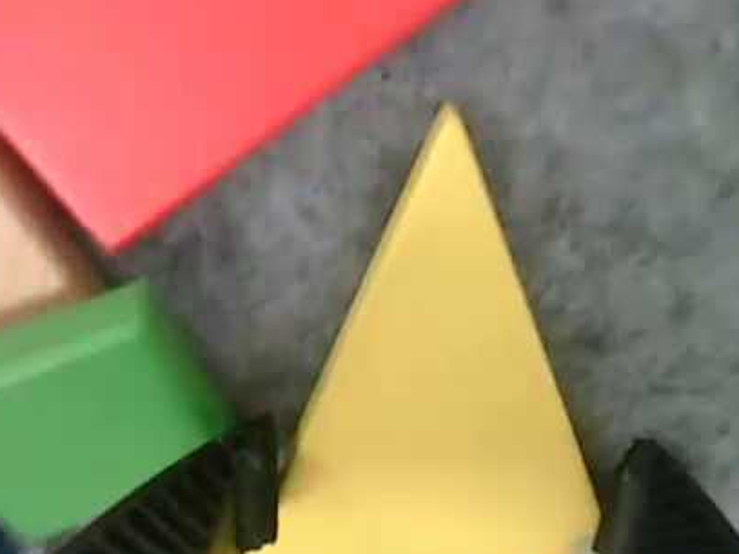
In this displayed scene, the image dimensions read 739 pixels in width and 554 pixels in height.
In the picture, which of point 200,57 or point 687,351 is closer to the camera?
point 200,57

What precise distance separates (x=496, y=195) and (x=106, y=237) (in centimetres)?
5.0

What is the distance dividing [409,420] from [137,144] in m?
0.05

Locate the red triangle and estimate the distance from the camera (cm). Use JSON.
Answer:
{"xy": [158, 8], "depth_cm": 9.3}

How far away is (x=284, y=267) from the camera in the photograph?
11.2 cm

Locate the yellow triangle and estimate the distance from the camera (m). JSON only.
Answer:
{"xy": [443, 405], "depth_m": 0.118}

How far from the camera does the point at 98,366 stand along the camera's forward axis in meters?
0.10

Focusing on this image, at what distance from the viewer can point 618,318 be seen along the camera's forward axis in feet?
0.38

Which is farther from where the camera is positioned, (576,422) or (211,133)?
(576,422)

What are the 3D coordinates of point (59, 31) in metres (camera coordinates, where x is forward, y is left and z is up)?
(0.093, 0.035, 0.028)

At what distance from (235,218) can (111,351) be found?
0.02 m

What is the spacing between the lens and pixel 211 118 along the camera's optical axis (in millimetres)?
98

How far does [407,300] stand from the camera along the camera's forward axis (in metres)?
0.11

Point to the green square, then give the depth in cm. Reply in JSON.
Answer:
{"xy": [60, 405], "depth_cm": 10.5}

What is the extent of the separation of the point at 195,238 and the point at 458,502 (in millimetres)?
56

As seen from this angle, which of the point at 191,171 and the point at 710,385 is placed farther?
the point at 710,385

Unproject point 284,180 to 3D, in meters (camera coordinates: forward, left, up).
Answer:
(0.107, 0.011, 0.013)

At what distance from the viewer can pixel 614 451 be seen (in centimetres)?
12.6

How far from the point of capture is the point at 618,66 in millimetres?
102

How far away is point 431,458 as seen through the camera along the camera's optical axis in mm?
121
